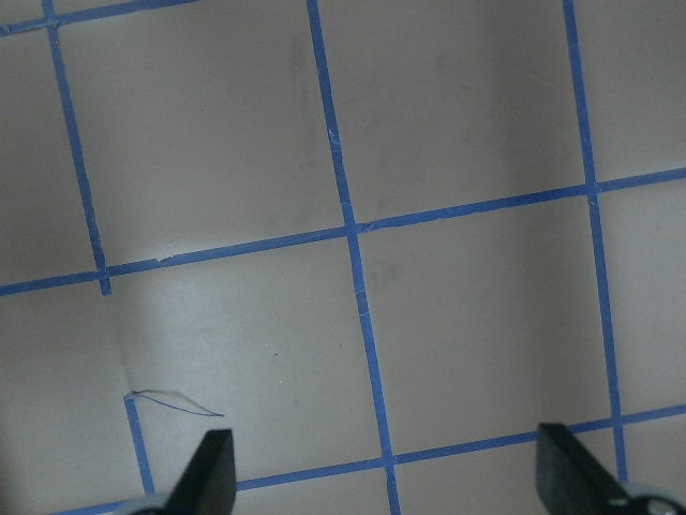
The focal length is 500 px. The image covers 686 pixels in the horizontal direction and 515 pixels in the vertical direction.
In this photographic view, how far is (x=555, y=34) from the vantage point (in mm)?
469

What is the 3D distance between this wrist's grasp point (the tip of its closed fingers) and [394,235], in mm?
338

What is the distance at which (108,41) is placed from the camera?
46.3cm

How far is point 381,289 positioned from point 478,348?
0.12 meters

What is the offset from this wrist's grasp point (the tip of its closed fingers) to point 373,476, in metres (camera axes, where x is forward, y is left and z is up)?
(0.353, -0.017, -0.168)

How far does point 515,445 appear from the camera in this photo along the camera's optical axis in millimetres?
512

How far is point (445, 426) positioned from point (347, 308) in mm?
158

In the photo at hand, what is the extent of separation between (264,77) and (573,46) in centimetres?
29.4

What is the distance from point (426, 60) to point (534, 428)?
38.1cm

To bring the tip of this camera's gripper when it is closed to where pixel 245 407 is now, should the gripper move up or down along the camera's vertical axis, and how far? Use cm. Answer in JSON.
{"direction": "down", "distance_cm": 9.3}

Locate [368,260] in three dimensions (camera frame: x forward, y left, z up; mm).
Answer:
(489, -22, -3)

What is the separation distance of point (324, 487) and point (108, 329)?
0.27m

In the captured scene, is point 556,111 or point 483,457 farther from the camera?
point 483,457

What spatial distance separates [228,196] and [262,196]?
32 mm

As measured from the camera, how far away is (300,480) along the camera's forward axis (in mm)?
513

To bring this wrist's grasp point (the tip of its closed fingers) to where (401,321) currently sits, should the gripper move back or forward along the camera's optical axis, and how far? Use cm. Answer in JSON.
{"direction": "forward", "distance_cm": 33.6}

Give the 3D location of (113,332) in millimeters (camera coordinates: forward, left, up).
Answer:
(493, 230, -74)

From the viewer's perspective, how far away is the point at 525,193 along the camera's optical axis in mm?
484

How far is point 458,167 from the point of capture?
481 millimetres

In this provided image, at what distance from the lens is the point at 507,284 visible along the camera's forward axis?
494 millimetres

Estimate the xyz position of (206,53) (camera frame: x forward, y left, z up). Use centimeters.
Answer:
(46.5, 13.0, 19.1)

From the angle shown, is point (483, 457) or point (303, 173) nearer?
point (303, 173)

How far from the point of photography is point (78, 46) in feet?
1.52

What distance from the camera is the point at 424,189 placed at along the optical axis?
48.2cm
